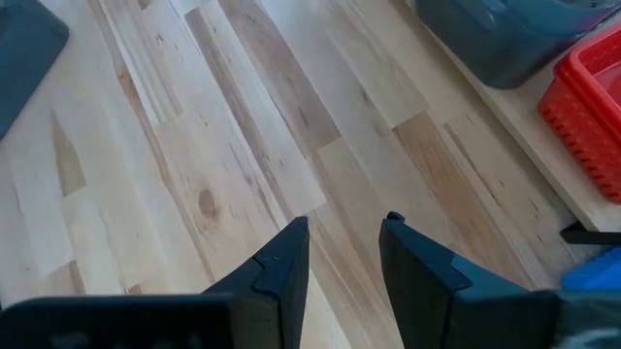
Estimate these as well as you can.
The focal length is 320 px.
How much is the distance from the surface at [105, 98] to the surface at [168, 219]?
around 17.1 centimetres
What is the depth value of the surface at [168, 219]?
around 32.4 centimetres
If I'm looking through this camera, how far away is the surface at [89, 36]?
around 38.8 centimetres
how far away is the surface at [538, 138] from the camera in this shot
around 24.4 centimetres
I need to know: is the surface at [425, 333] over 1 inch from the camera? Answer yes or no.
yes
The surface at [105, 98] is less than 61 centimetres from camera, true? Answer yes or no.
yes
